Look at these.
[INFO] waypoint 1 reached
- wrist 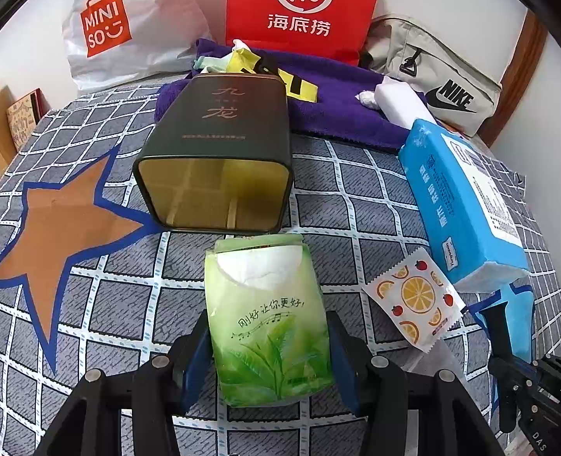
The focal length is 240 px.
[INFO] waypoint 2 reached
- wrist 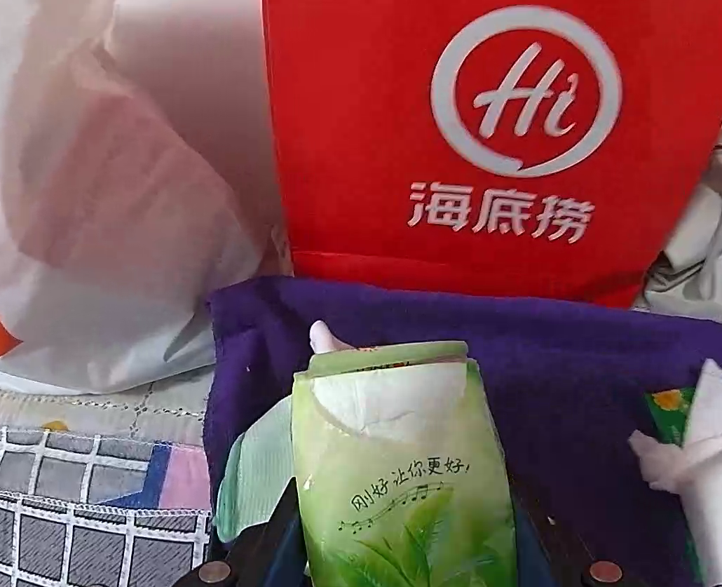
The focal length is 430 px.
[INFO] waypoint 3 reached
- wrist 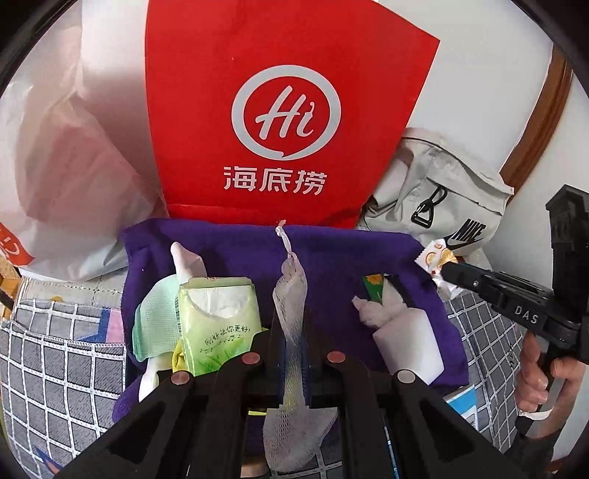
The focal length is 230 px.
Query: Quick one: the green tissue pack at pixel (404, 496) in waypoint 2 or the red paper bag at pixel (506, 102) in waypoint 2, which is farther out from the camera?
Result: The red paper bag.
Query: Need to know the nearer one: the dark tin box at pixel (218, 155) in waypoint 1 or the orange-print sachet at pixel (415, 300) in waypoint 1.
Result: The dark tin box.
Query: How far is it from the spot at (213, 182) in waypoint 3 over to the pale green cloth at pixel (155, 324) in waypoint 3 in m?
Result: 0.134 m.
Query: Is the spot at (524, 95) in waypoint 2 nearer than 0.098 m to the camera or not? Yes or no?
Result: No.
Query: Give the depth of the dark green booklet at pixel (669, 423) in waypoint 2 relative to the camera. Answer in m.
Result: 0.205 m.
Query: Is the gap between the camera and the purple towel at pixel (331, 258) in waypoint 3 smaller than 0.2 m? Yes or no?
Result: No.
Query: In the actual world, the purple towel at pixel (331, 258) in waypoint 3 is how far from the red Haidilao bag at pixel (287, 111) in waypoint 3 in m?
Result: 0.174 m.
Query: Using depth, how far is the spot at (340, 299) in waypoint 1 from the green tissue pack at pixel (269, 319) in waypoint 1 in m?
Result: 0.056 m.
